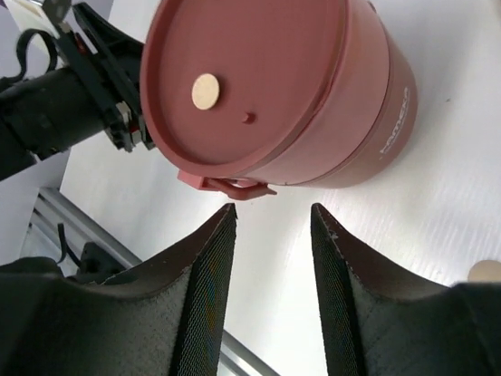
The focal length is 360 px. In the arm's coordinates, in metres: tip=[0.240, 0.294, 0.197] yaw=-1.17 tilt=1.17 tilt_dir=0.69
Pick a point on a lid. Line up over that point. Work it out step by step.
Lid: at (242, 47)
Spot straight below the gripper: (390, 223)
Gap right in the image: about -0.031 m
Gap up in the image: about 0.091 m
Image right, in the arm's axes = (cos(yaw), sin(yaw)) = (cos(-1.17), sin(-1.17)) = (0.390, -0.921)
Image up, in the arm's axes = (-sin(yaw), cos(yaw)) = (0.921, 0.390)
Move = gap right * image right + gap up * image up = -0.031 * (0.390, -0.921) + 0.091 * (0.921, 0.390) = (0.072, 0.064) m
New position = tip + move = (0.240, 0.294) + (0.072, 0.064) = (0.312, 0.358) m
Length of the move = sqrt(0.072^2 + 0.064^2) = 0.096 m
Lined up already (within 0.02 m)? 0.096 >= 0.02, so no
